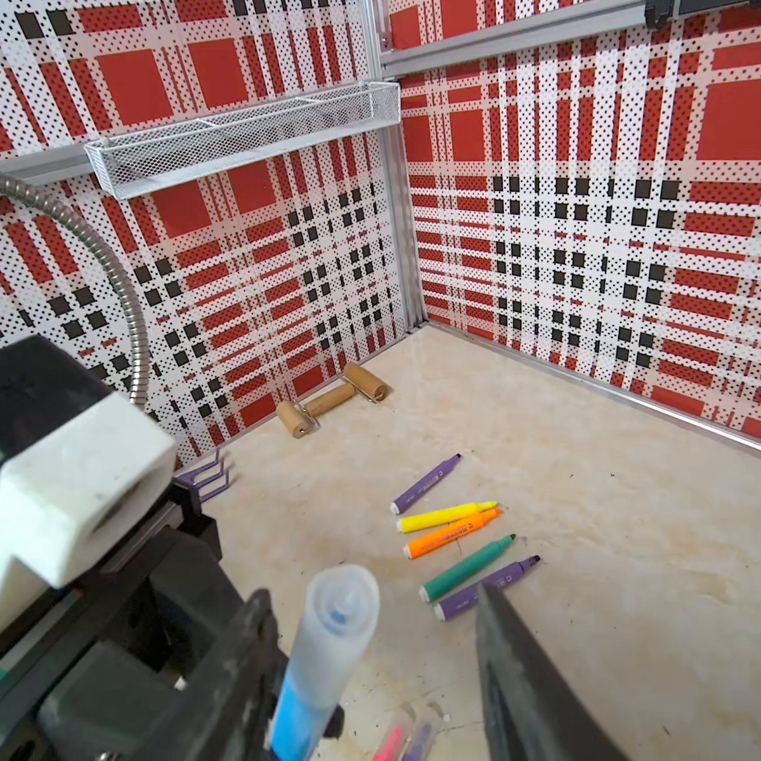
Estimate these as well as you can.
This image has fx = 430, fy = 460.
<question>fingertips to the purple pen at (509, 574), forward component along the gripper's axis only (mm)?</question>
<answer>The fingertips would draw even with the purple pen at (509, 574) after a forward move of 244 millimetres.</answer>
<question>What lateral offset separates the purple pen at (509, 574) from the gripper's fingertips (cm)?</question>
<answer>The arm's lateral step to align the jaws with the purple pen at (509, 574) is 13.4 centimetres to the right.</answer>
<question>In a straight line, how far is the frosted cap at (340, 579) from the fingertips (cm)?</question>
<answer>The distance separating the frosted cap at (340, 579) from the fingertips is 1.6 centimetres.</answer>
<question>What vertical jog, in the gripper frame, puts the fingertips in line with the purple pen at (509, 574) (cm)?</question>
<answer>The up/down move of the end effector in its own frame that lines it up with the purple pen at (509, 574) is 27.9 centimetres down.</answer>
